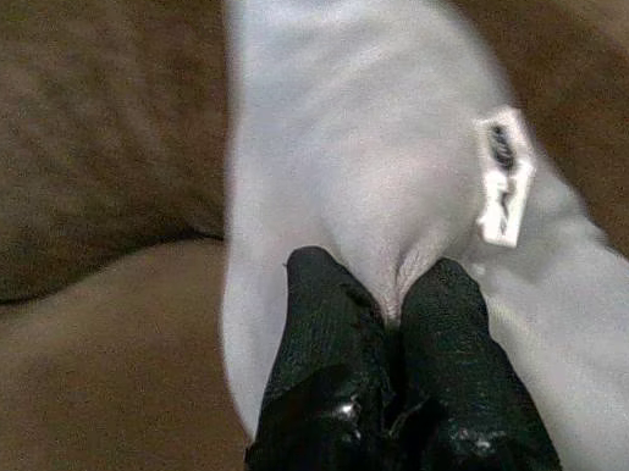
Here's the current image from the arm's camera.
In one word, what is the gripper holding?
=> Fabric
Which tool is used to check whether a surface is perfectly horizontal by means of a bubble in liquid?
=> A spirit level is used to check whether a surface is horizontal.
Check the photo: how much farther is the point at (592, 123) than the small tag at (502, 173) (meters)?
=> about 0.20m
Calculate the distance from the point at (130, 71) to the small tag at (502, 173). Give it in meters.
=> about 0.48m
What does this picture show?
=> Two black gripper fingers are pinching a piece of white fabric with a small label on it, in front of a brown background.
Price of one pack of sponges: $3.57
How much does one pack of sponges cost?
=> One pack of sponges costs $3.57.
